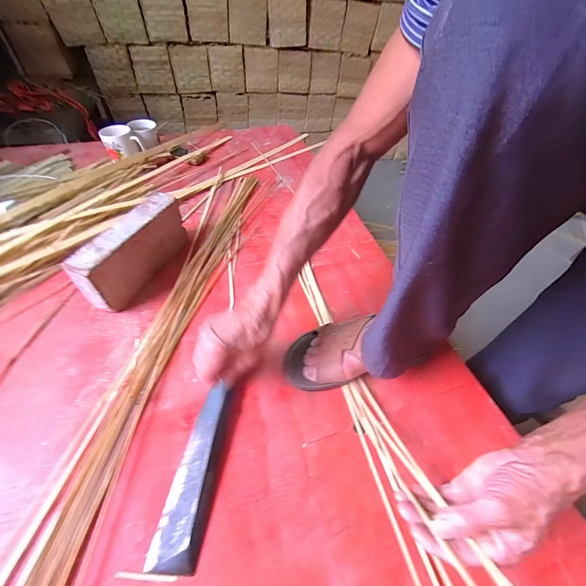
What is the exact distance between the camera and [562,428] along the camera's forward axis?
11.04 inches

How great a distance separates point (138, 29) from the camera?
1.31 m

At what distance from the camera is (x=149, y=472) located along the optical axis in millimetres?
364

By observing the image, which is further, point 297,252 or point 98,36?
point 98,36

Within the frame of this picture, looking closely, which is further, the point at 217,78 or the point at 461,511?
the point at 217,78

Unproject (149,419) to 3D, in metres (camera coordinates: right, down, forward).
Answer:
(-0.203, 0.178, 0.401)

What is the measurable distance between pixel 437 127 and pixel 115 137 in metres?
0.85

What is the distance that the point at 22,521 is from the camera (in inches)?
12.75

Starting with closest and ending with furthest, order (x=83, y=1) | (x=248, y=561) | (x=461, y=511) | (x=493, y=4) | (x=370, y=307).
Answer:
(x=493, y=4) → (x=461, y=511) → (x=248, y=561) → (x=370, y=307) → (x=83, y=1)

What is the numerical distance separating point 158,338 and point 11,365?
21.0cm

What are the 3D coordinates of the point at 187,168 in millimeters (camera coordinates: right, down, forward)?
(-305, -359, 818)

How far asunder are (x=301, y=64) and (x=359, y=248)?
1385 millimetres

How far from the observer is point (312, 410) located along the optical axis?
434 millimetres

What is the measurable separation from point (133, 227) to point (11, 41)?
5.375 ft

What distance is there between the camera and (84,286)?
454mm

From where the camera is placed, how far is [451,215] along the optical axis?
19.4 centimetres

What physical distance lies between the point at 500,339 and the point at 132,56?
189.7 centimetres

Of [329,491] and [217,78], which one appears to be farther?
[217,78]

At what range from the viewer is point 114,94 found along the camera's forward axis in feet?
4.77

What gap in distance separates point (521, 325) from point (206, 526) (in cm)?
55.1

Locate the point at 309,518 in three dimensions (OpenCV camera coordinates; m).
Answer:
(0.021, 0.278, 0.351)

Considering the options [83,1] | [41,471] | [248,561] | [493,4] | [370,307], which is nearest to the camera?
[493,4]

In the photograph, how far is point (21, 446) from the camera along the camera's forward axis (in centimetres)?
37.2
